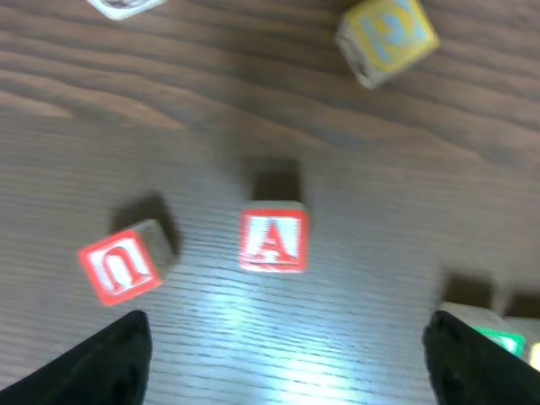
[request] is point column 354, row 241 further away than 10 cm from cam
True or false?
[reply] True
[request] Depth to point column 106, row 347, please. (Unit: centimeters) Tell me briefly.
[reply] About 7.8 cm.
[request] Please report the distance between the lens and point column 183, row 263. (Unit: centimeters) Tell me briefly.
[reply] Estimated at 20.6 cm.
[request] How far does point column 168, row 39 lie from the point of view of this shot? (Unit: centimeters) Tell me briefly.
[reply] 19.3 cm.
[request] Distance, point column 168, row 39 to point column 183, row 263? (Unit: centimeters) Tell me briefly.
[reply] About 12.0 cm, straight-line.
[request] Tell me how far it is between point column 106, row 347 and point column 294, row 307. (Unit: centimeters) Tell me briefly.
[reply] Straight line: 14.0 cm.
